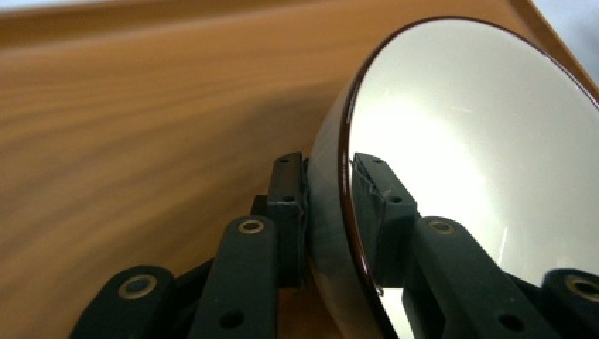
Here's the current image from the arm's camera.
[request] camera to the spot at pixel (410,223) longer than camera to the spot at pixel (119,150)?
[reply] no
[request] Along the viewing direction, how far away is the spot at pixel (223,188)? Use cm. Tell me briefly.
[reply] About 12.3 cm from the camera.
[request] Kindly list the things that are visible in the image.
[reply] Gripper, white dish, wood-grain surface
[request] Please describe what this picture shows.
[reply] A black robotic gripper is closed around the rim of a white, brown-edged dish above a brown wood-grain surface.
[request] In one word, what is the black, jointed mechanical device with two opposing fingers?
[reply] Gripper
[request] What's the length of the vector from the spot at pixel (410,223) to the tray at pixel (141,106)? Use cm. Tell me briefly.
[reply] About 10.9 cm, straight-line.
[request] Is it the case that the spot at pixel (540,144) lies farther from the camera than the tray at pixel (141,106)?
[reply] yes
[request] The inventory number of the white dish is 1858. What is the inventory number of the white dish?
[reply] The inventory number of the white dish is 1858.
